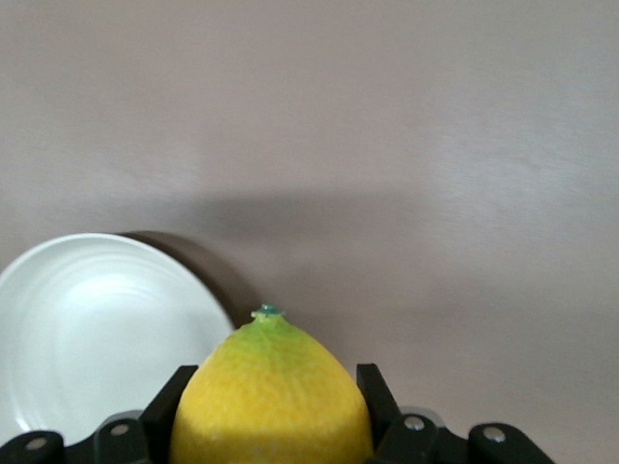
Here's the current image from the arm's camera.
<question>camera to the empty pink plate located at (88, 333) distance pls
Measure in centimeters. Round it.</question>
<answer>From where the picture was taken, the empty pink plate located at (88, 333) is about 28 centimeters away.</answer>
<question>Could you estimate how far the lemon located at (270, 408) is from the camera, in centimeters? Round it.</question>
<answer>From the lens, the lemon located at (270, 408) is about 10 centimeters away.</answer>
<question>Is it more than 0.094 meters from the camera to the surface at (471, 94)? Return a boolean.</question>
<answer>True</answer>
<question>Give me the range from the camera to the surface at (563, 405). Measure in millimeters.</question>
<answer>The distance from the camera to the surface at (563, 405) is 238 millimeters.</answer>
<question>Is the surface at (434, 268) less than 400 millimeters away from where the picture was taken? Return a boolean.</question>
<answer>True</answer>
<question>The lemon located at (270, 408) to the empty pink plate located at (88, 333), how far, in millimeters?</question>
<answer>The Euclidean distance from the lemon located at (270, 408) to the empty pink plate located at (88, 333) measures 228 millimeters.</answer>
